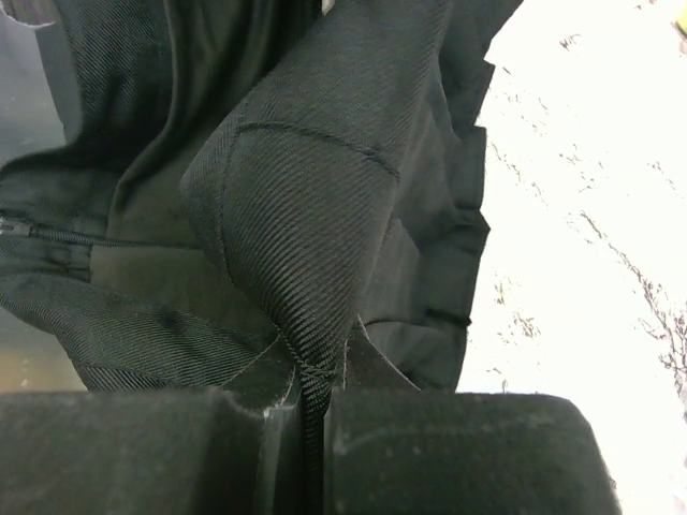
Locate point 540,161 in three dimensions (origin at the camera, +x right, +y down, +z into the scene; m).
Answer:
(0.196, -0.099, 0.423)

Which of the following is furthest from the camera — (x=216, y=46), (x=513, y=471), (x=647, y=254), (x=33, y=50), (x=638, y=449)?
(x=33, y=50)

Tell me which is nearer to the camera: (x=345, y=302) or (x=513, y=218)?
(x=345, y=302)

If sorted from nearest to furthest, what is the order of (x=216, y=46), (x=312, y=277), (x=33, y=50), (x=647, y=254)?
(x=312, y=277), (x=216, y=46), (x=647, y=254), (x=33, y=50)

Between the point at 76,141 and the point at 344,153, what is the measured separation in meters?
0.14

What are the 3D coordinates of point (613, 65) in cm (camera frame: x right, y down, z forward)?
(28.4, -20.6, 44.2)

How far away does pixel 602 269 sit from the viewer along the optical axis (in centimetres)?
40.3

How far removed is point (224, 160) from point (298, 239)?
29mm

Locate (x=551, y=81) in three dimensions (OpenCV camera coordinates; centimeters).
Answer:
(21.5, -18.8, 43.9)

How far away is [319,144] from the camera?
0.10m

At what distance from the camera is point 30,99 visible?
17.01 inches

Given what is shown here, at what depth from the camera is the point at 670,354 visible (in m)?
0.39

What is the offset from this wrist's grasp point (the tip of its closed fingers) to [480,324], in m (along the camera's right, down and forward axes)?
(0.131, 0.041, 0.244)

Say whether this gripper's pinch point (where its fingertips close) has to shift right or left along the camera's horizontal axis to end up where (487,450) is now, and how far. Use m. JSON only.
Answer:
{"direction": "right", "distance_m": 0.016}

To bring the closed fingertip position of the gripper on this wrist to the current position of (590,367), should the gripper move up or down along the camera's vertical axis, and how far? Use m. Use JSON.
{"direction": "down", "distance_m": 0.080}

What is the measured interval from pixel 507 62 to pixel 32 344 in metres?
0.55

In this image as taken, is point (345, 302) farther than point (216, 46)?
No

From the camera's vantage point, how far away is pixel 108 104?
0.549ft

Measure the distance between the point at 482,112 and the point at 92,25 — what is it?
14.56 inches

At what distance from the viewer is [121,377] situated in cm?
13.9

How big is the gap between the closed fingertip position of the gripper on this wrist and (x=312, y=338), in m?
0.06

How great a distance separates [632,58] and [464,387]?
391 millimetres

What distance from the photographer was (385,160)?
102 millimetres

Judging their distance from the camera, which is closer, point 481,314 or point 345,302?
point 345,302

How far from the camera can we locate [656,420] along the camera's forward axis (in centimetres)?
37.8

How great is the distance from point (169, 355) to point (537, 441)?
138 mm

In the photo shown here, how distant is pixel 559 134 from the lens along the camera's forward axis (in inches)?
16.84
